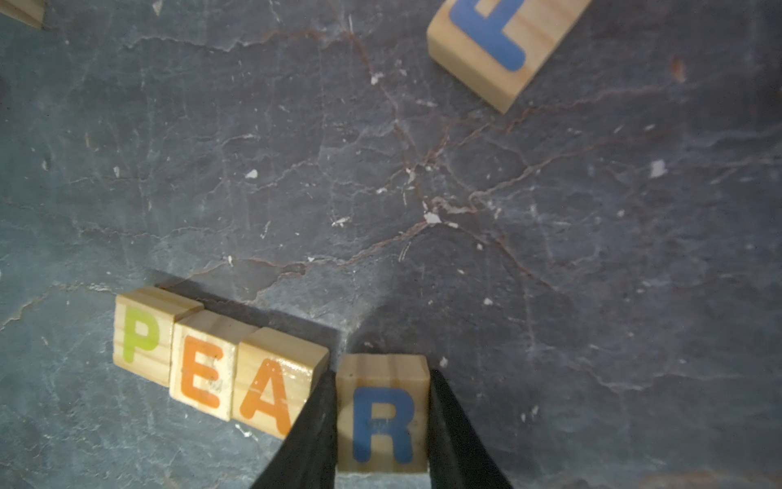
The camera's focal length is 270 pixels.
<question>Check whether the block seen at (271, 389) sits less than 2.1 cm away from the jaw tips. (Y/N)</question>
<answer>N</answer>
